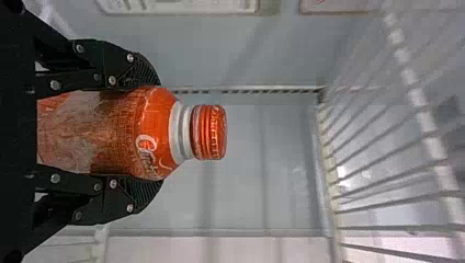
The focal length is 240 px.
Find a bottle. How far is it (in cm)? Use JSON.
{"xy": [117, 129], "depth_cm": 13.8}
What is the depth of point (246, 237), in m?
0.29
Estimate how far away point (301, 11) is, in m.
0.21
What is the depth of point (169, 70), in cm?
29.8
